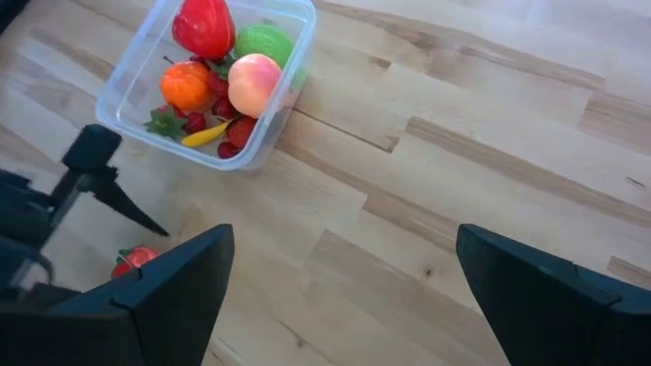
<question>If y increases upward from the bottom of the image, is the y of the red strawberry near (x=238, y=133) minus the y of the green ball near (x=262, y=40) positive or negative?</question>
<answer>Negative</answer>
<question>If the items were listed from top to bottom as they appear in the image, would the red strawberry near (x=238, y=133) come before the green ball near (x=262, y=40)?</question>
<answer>No</answer>
